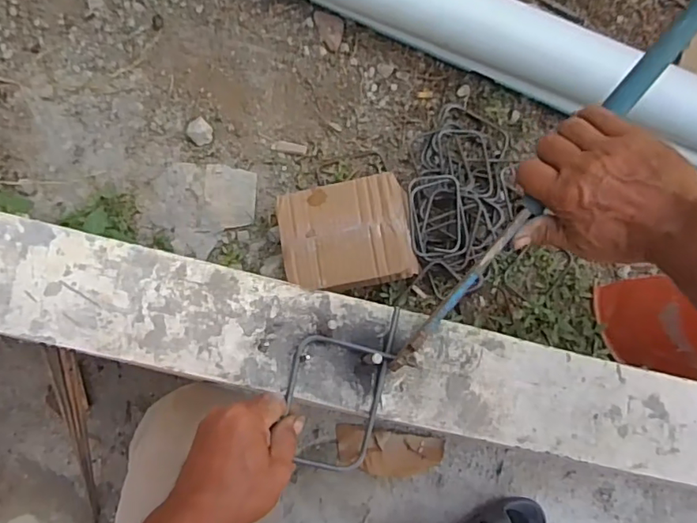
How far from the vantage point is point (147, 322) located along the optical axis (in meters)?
0.43

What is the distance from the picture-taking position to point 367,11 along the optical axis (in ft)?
2.81

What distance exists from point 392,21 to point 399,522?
2.513ft

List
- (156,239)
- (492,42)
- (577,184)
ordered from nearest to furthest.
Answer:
(577,184)
(156,239)
(492,42)

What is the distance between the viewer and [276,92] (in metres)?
0.84

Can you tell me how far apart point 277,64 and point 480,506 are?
0.77 metres

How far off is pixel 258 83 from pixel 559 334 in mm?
590

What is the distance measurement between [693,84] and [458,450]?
68.8 centimetres

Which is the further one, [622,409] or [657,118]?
[657,118]

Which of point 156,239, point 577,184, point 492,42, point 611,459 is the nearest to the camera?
point 577,184

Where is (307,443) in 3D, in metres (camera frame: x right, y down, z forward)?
(-0.064, 0.284, 0.790)

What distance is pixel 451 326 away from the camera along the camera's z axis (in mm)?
477

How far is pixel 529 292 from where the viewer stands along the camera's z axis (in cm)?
83.6

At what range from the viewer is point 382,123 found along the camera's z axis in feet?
2.82

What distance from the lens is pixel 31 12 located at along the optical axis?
2.653 feet

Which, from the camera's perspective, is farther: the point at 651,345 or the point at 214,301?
the point at 651,345

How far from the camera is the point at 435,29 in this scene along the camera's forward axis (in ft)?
2.77

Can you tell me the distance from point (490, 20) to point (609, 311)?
46.4 centimetres

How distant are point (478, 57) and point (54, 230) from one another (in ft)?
2.16

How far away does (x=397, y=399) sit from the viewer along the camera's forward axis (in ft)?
1.50

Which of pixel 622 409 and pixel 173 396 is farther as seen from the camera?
pixel 173 396

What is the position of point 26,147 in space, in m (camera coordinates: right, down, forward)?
(-0.461, -0.158, 0.775)

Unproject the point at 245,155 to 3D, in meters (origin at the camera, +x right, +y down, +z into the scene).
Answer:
(-0.153, -0.151, 0.810)
